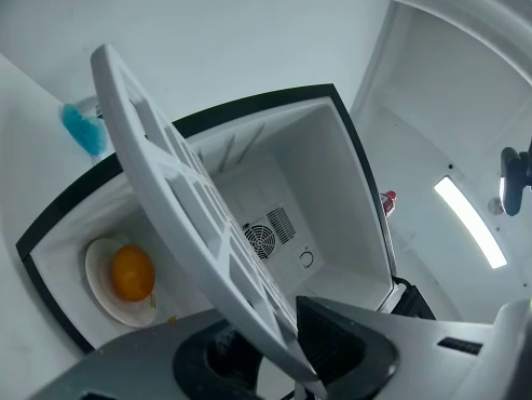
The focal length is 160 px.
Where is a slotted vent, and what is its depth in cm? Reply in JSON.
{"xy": [278, 218], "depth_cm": 39.6}
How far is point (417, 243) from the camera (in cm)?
216.6
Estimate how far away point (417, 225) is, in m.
2.05
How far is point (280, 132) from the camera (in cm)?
23.5
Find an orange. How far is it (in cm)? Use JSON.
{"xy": [132, 272], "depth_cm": 16.9}
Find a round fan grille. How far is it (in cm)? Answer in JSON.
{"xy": [261, 238], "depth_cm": 36.9}
